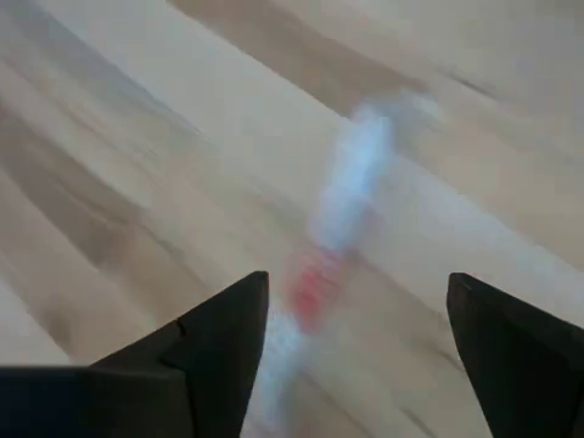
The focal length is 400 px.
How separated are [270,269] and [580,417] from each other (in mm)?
126

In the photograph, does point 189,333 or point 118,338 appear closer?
point 189,333

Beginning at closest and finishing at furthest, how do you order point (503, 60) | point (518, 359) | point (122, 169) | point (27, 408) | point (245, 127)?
1. point (27, 408)
2. point (518, 359)
3. point (503, 60)
4. point (245, 127)
5. point (122, 169)

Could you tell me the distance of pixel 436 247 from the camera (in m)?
0.148

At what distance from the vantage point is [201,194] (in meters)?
0.186

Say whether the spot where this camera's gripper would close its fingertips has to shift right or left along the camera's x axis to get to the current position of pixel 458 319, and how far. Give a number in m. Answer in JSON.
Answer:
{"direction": "right", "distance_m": 0.023}

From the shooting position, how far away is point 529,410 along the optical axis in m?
0.068

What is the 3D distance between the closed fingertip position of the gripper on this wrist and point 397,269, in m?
0.050

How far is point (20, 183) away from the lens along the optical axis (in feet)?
0.737

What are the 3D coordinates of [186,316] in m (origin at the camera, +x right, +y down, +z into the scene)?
(-0.020, 0.019, 0.078)

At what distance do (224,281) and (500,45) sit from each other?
0.149 metres

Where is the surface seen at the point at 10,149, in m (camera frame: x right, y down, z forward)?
(-0.155, -0.039, 0.230)

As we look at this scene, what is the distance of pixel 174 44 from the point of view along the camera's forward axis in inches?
7.94

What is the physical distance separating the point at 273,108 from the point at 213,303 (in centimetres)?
11.6

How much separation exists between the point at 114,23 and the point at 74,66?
1.25 inches

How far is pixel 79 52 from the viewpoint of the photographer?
222 millimetres

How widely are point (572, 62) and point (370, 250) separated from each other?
4.06 inches

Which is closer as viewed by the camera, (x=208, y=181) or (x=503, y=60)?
(x=503, y=60)

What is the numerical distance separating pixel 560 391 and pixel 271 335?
4.72 inches

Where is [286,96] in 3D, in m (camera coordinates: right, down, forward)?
(-0.002, -0.054, 0.177)

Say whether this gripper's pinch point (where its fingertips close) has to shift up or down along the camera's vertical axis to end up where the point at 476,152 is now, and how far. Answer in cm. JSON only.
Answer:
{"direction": "up", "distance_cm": 4.4}

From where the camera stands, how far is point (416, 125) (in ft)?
0.513

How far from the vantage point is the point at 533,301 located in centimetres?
13.5

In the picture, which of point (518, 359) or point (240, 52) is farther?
point (240, 52)

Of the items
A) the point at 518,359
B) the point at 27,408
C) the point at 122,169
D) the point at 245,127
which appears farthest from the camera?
the point at 122,169

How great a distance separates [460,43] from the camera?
154mm

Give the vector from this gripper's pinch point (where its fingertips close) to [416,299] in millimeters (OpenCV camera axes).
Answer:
(29, 12, 41)
